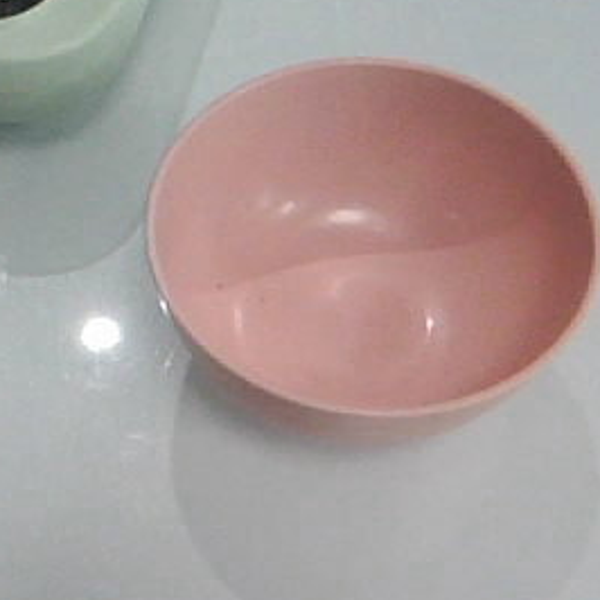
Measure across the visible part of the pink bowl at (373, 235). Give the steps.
Physical size ≈ 13.1 cm
Edge pixels: (155, 186), (588, 295)
Size in the image = √((588 - 155)² + (295 - 186)²) = 447 px
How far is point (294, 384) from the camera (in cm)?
36.4
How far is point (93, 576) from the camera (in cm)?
34.8
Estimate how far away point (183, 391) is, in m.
0.379
